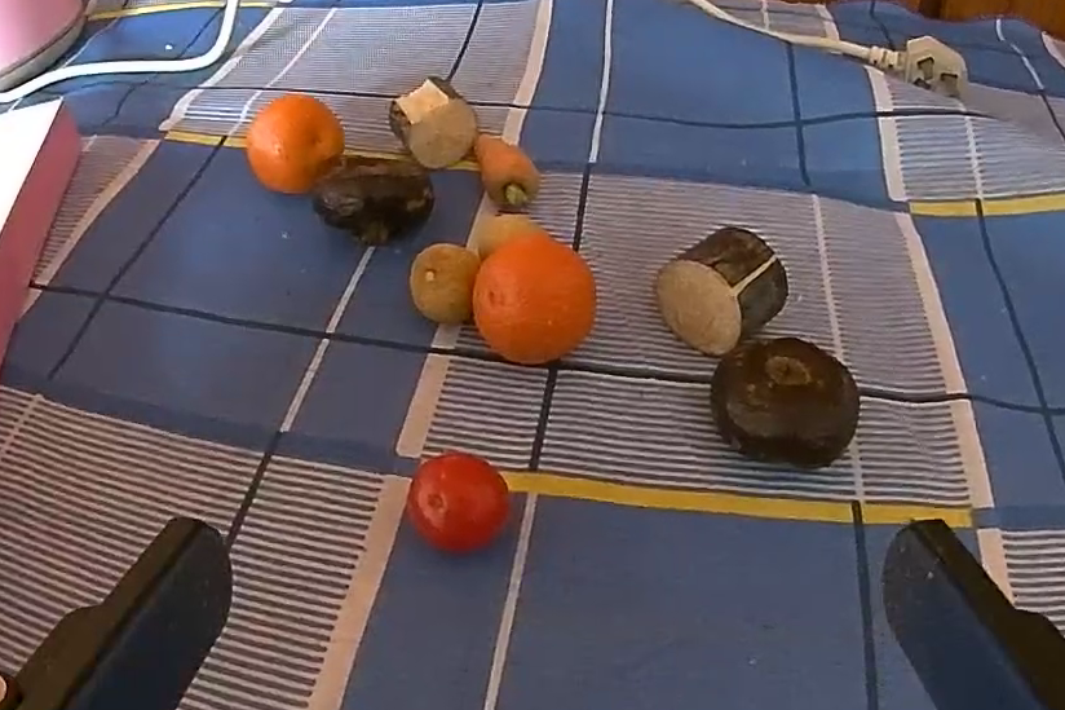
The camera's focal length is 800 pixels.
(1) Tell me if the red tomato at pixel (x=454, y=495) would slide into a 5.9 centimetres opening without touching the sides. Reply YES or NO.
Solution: YES
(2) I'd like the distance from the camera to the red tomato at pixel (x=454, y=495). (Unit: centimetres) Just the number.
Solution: 19.2
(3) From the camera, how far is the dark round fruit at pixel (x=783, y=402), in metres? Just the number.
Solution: 0.215
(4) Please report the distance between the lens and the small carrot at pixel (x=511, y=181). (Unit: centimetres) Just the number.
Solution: 30.4
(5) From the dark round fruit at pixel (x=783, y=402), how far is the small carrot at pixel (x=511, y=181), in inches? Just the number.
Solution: 5.5
